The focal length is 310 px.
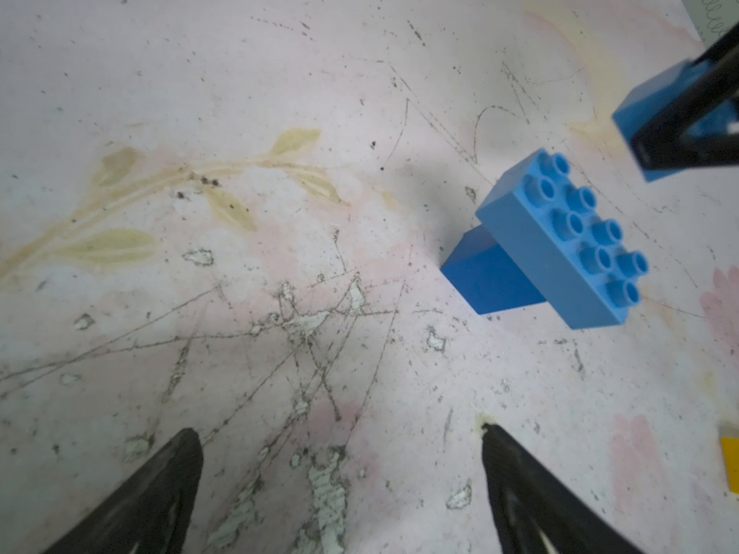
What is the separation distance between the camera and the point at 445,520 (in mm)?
136

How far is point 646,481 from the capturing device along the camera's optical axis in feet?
0.647

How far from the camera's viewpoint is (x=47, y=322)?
9.1 cm

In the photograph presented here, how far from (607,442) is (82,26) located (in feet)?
1.052

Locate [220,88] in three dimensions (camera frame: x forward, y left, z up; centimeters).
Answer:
(13.6, 6.9, 8.2)

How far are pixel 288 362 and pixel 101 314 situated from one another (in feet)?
0.217

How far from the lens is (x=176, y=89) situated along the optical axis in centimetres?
12.7

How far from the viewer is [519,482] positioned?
81mm

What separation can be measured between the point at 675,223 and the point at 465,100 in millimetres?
228

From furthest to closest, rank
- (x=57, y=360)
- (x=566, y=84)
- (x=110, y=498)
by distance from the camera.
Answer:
(x=566, y=84), (x=57, y=360), (x=110, y=498)

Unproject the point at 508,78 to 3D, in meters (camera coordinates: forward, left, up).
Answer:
(0.240, -0.102, 0.140)

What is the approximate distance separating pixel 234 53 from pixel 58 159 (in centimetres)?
8.8

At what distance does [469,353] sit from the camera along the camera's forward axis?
163 millimetres

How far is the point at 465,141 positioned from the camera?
0.201 meters

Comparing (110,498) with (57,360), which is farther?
(57,360)

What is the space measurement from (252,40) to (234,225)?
0.095 m

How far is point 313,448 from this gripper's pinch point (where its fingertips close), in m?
0.030

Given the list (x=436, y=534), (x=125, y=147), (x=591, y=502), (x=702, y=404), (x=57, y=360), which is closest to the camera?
(x=57, y=360)

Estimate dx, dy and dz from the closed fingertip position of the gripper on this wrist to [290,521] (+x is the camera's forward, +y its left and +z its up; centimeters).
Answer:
(1.4, 2.0, -3.3)

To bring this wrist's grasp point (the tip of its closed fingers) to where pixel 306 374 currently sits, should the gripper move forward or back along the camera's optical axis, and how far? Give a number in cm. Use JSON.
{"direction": "forward", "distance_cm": 2.8}

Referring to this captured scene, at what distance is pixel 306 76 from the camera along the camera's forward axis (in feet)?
0.520

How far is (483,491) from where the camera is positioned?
148 mm

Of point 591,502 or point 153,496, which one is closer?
point 153,496

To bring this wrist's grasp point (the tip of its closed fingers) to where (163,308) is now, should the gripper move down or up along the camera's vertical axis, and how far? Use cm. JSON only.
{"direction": "up", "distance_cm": 3.8}

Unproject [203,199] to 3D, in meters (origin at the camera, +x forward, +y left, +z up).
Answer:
(0.121, 0.069, 0.030)

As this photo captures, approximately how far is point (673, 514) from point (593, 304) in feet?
0.552

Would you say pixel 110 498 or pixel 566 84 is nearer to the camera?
pixel 110 498
